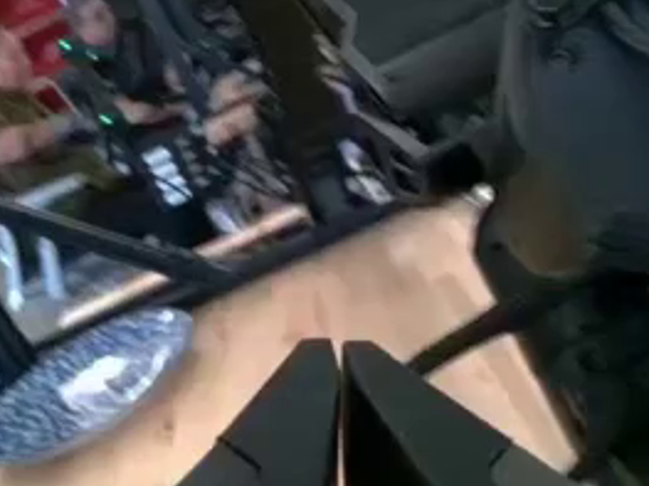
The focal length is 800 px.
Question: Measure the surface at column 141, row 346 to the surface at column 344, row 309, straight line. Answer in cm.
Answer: 19.6

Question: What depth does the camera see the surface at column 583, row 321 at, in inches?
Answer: 9.2

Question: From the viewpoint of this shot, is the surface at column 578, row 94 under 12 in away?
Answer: yep

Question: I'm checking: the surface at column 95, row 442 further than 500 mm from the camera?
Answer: yep

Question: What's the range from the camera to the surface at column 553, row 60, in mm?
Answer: 185

